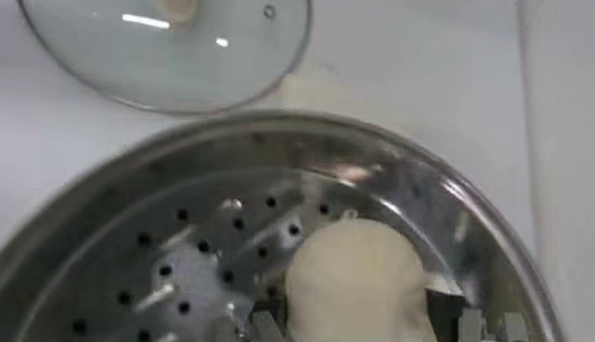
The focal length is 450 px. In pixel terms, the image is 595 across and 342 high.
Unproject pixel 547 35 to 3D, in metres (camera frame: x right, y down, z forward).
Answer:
(0.327, -0.177, 0.561)

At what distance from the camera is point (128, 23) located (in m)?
0.464

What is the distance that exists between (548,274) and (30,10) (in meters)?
0.607

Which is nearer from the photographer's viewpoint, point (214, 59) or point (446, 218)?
point (446, 218)

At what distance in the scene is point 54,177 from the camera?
404mm

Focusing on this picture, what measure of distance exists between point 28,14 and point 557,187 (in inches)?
22.95

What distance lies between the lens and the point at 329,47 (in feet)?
1.689

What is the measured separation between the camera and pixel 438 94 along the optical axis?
1.752 ft

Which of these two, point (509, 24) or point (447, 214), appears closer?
point (447, 214)

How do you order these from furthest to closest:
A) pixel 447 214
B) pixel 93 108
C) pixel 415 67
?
pixel 415 67, pixel 93 108, pixel 447 214

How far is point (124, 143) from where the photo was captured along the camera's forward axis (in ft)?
1.399

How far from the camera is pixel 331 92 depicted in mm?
497

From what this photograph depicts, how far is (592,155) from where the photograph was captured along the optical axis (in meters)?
0.464

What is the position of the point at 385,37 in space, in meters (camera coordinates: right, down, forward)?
(0.108, -0.161, 0.540)

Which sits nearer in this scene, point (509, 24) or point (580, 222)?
point (580, 222)

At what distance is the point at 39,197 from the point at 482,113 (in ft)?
1.589

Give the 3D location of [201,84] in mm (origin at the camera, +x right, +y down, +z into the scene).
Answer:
(-95, -86, 462)

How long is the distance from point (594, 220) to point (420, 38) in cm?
29.4

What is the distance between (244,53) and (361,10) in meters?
0.161

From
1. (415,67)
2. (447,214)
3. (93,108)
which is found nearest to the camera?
(447,214)

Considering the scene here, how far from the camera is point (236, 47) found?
48.4 centimetres

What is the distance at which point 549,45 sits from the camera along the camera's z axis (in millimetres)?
553

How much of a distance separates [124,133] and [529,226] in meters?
0.459
